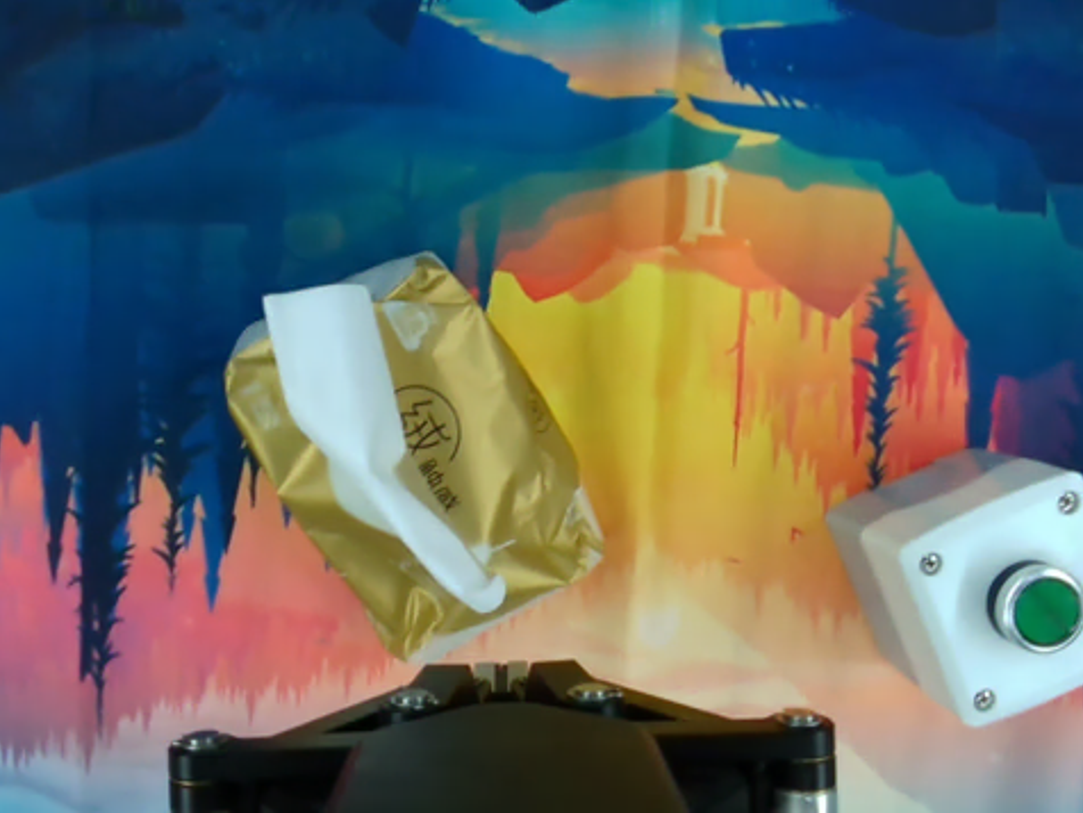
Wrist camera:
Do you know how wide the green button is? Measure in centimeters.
Around 2.3 cm across.
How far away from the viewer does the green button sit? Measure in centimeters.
The green button sits about 34.1 cm away.
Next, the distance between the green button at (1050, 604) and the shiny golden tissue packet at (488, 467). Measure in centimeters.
About 19.2 cm.
